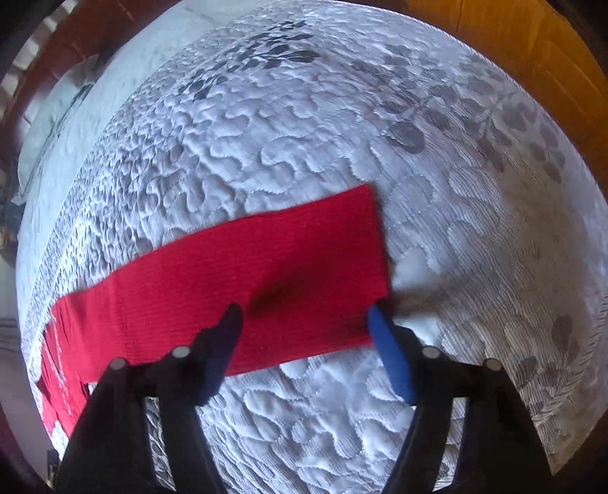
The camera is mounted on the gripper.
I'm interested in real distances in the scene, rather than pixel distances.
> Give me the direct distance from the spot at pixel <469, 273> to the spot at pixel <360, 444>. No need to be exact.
4 inches
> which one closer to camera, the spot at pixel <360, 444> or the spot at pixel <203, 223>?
the spot at pixel <360, 444>
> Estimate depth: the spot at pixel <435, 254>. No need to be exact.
4 inches
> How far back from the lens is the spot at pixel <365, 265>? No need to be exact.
5 inches
